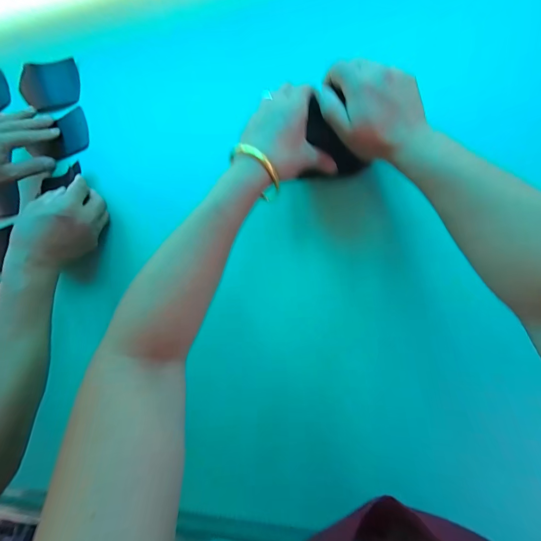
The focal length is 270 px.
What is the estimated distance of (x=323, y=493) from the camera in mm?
327

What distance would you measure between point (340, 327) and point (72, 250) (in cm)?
39.9

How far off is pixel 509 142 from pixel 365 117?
491 mm

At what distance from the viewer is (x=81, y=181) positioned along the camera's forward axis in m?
0.421

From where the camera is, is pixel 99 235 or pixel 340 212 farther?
pixel 99 235

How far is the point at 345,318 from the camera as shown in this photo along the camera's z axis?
1.234 feet

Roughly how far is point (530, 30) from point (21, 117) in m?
0.890

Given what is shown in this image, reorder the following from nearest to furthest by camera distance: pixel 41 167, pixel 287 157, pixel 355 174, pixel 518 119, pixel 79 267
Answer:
pixel 287 157
pixel 355 174
pixel 79 267
pixel 41 167
pixel 518 119

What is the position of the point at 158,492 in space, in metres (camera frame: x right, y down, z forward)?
(-0.072, 0.143, 0.174)

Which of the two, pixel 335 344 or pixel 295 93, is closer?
pixel 295 93

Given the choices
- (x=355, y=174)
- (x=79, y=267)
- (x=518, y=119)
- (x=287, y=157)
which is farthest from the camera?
(x=518, y=119)

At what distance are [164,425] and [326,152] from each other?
317 mm

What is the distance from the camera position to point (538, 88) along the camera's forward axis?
48.1 centimetres

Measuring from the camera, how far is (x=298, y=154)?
0.282 meters

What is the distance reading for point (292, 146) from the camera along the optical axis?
0.273 meters

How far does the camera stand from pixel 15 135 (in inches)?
17.19

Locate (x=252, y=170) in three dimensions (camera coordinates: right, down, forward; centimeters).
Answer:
(-1.9, -10.5, 28.4)

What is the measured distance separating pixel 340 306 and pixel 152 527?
0.294 m

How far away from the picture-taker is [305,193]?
1.265 feet

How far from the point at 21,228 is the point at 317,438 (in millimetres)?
475

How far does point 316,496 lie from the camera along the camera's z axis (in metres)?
0.326

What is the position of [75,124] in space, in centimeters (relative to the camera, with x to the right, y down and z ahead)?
(-34.2, -25.7, 47.4)
